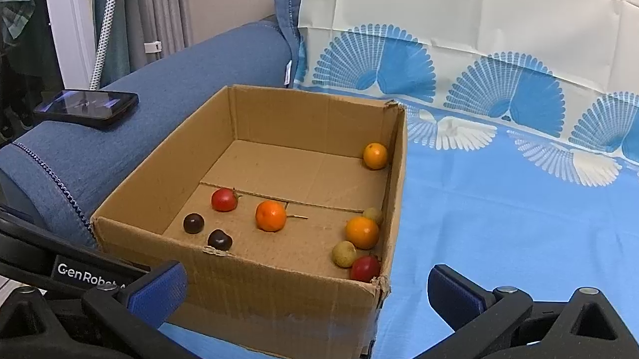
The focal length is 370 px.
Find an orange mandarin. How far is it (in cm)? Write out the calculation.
Pixel: (270, 216)
Opposite edges: (255, 216), (287, 216)
Span in pixels = 287 - 255 = 32 px
Physical span ≈ 3.9 cm
Depth = focal length · physical span / span in pixels = 370 · 3.9 / 32 = 45.1 cm
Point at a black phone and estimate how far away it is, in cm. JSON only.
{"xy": [87, 107], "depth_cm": 41.4}
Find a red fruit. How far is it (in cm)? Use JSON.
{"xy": [224, 199], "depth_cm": 46.9}
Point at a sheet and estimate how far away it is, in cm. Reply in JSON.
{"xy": [534, 233], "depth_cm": 46.4}
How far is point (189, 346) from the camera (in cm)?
34.4
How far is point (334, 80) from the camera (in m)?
0.796
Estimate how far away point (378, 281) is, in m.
0.262
